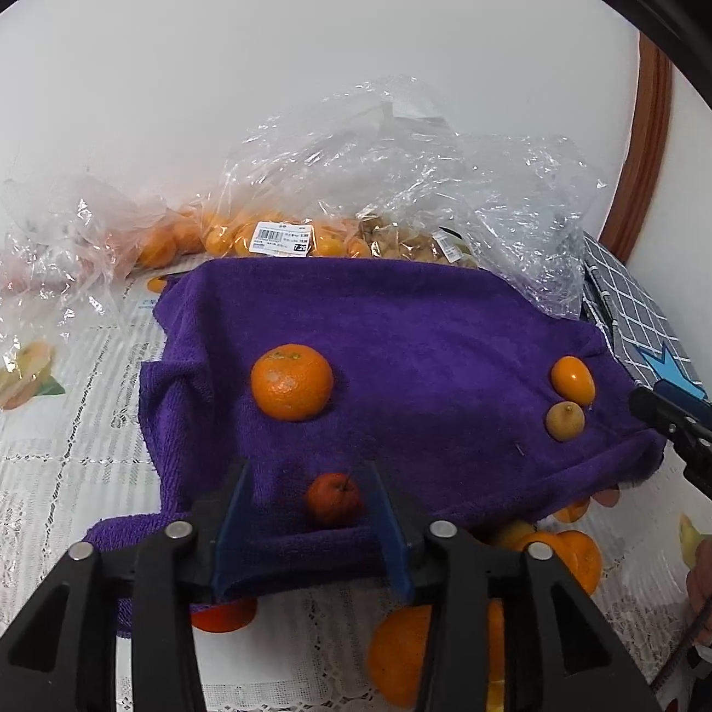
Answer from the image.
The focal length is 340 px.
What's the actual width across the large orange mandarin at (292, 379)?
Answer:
4.1 centimetres
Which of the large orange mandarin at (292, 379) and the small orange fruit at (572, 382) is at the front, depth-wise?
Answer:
the large orange mandarin
